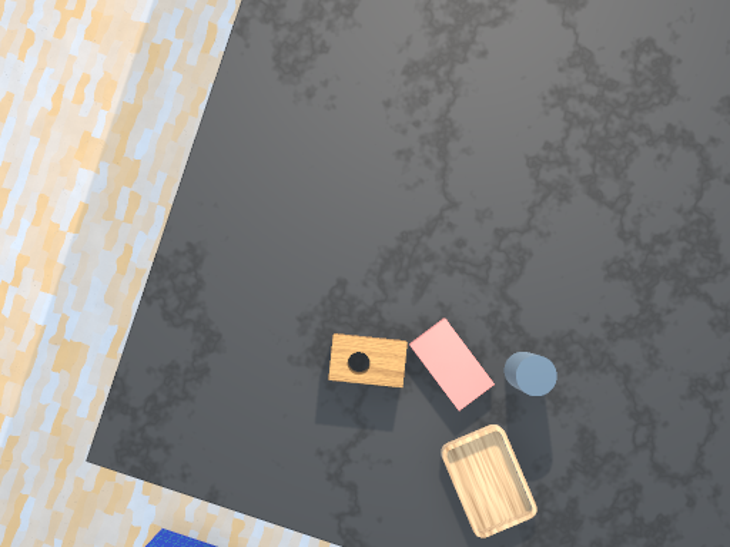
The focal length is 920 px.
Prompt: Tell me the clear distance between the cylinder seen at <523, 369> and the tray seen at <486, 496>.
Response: 4.7cm.

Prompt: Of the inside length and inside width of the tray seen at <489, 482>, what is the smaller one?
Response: 6.6cm.

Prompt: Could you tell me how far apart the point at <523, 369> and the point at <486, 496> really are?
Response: 17.0cm.

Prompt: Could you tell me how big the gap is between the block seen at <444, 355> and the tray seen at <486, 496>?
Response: 3.2cm.

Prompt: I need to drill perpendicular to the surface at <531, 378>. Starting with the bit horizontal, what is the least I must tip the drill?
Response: 90°.

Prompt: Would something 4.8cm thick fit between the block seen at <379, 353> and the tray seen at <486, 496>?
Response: Yes.

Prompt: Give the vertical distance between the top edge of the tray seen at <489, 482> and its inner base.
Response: 1.6cm.

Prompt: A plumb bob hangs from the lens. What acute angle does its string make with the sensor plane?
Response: 88°.

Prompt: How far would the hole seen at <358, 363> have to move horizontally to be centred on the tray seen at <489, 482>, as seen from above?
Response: 19.7cm.

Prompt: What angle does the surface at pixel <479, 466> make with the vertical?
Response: 90°.

